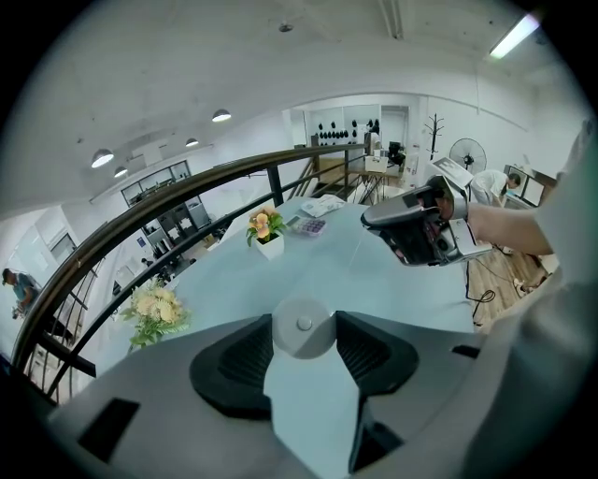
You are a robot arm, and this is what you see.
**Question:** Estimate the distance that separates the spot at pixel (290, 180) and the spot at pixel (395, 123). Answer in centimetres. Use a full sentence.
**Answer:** The real-world distance between the spot at pixel (290, 180) and the spot at pixel (395, 123) is approximately 366.1 cm.

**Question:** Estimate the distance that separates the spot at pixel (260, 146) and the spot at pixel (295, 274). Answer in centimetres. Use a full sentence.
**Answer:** The real-world distance between the spot at pixel (260, 146) and the spot at pixel (295, 274) is approximately 468.3 cm.

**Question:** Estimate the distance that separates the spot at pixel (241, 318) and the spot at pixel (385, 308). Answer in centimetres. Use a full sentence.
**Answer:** The real-world distance between the spot at pixel (241, 318) and the spot at pixel (385, 308) is approximately 30.1 cm.

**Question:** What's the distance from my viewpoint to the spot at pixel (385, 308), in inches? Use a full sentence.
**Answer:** The spot at pixel (385, 308) is at a depth of 9.8 in.

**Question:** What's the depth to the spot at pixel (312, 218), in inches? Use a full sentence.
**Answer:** In camera coordinates, the spot at pixel (312, 218) has a depth of 22.7 in.

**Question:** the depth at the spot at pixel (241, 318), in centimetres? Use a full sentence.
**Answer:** The spot at pixel (241, 318) is at a depth of 26.7 cm.

